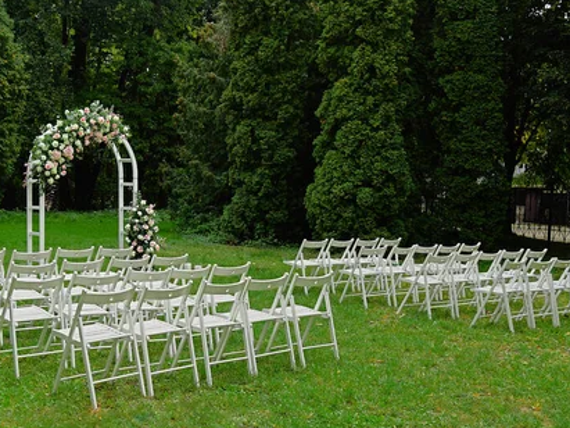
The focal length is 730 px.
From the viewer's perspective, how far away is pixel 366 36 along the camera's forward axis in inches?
651

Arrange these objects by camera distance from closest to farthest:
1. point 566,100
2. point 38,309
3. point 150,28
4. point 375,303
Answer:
point 38,309 < point 375,303 < point 566,100 < point 150,28

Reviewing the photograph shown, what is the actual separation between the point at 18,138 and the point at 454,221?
1572 cm

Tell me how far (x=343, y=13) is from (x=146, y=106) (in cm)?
1477

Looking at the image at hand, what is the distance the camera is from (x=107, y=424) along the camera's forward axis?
4.94 metres

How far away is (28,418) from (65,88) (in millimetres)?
25028

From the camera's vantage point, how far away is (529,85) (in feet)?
60.2

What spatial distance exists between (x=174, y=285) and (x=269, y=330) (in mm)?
1251

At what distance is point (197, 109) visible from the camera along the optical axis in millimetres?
20160

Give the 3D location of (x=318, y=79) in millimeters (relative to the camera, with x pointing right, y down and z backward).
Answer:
(825, -3344, -18364)

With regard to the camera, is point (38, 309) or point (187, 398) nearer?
point (187, 398)

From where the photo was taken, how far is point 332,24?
1690 cm

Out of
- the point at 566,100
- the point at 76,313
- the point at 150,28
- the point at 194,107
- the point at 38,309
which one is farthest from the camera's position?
the point at 150,28

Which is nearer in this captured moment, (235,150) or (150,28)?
(235,150)

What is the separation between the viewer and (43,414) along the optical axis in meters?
5.10

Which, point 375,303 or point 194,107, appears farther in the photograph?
point 194,107

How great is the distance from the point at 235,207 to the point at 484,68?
677 centimetres

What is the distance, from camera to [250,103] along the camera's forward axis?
59.0 ft

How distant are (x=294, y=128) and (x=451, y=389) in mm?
12557

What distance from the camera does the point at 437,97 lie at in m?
17.7

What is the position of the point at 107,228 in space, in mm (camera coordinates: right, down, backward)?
(-5436, 445, -22110)

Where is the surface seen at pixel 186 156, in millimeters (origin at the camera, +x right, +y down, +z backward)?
(-2890, -1688, -21316)

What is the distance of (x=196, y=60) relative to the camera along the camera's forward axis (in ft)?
72.4
